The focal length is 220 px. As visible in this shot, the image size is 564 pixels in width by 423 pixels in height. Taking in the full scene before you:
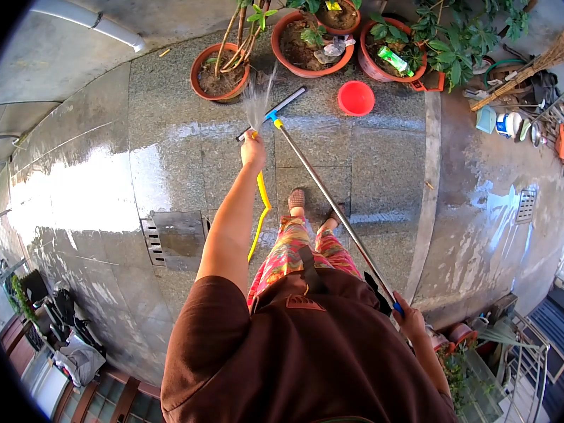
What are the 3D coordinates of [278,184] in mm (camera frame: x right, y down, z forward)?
(-22, -155, 1262)

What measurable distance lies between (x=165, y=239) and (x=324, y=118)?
4.422ft

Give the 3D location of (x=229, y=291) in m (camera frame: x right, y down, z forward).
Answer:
(-0.073, 0.109, 0.275)

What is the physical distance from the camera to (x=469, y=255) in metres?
1.491

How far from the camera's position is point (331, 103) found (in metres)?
1.104

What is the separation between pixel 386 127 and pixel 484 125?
3.519ft

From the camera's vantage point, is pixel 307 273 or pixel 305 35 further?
pixel 305 35

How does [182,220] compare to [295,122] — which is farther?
[182,220]

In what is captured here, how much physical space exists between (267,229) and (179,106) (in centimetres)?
96.9

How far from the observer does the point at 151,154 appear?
1198 millimetres

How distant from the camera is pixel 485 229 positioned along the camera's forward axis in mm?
1407

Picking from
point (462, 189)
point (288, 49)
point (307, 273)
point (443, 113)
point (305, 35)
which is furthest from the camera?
point (462, 189)

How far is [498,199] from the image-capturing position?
1302 mm

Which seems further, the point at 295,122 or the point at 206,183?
the point at 206,183

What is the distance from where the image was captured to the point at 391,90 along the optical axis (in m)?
1.042

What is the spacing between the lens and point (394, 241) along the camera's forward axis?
1.355 m

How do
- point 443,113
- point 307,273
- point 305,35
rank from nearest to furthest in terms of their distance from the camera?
1. point 307,273
2. point 305,35
3. point 443,113

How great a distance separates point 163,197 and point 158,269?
0.575 metres

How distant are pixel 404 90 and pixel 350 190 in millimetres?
727

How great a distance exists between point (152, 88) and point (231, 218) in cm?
130.5

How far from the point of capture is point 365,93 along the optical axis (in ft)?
3.098

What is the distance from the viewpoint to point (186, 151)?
1211 mm

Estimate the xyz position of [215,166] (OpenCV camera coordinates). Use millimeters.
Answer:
(-404, -267, 1244)
